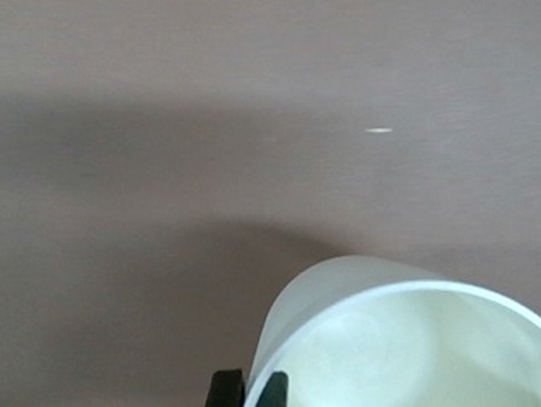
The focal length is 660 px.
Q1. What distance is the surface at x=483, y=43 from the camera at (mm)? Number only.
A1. 225

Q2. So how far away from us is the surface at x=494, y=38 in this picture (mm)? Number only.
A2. 225

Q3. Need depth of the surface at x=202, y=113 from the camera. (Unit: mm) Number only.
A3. 232

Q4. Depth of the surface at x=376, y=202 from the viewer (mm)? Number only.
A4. 232

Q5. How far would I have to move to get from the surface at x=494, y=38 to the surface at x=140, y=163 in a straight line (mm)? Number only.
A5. 131

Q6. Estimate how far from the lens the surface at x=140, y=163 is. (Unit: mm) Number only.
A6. 234

